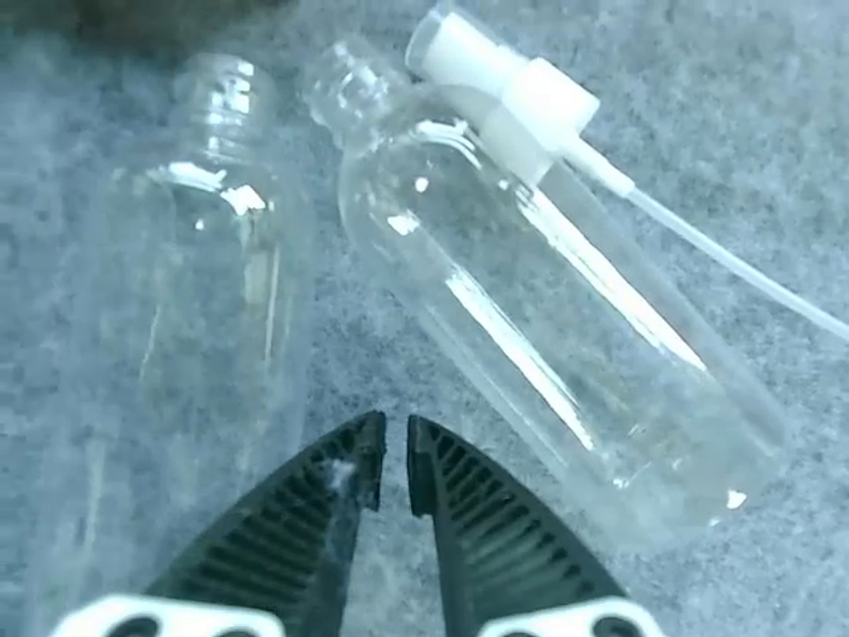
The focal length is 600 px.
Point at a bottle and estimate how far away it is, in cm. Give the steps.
Position in the image: (658, 434)
Edges: (316, 61), (723, 518)
Apparent span = sqrt((723 - 316)**2 + (518 - 61)**2) = 612 px
Real span ~ 14.3 cm
Depth = focal length * real span / apparent span = 600 * 14.3 / 612 = 14.0 cm
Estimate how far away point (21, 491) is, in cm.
12.4
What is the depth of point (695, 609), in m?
0.136
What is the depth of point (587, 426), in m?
0.138
